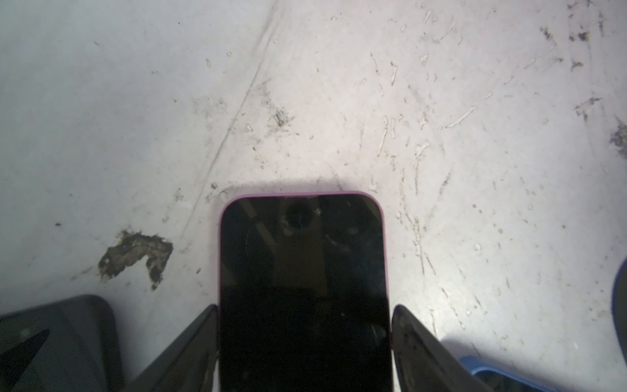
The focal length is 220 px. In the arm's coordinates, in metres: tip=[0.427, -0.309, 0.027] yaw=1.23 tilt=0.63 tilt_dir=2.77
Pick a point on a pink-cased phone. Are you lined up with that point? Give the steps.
Pink-cased phone: pixel (302, 271)
Spot straight below the gripper: (306, 320)
Error right in the picture ≈ -0.002 m
Error up in the picture ≈ 0.020 m
Picture right, in the arm's axes = (cos(yaw), sin(yaw)) = (cos(1.23), sin(1.23)) = (0.334, 0.942)
Picture up, in the arm's axes = (-sin(yaw), cos(yaw)) = (-0.942, 0.334)
Move = error right · picture right + error up · picture up = -0.002 · (0.334, 0.942) + 0.020 · (-0.942, 0.334) = (-0.020, 0.005) m
New position = tip + move = (0.427, -0.309) + (-0.020, 0.005) = (0.407, -0.304) m
Distance to move = √((-0.020)² + 0.005²) = 0.021 m
Lined up (within 0.02 m)? 0.021 ≥ 0.02, so no
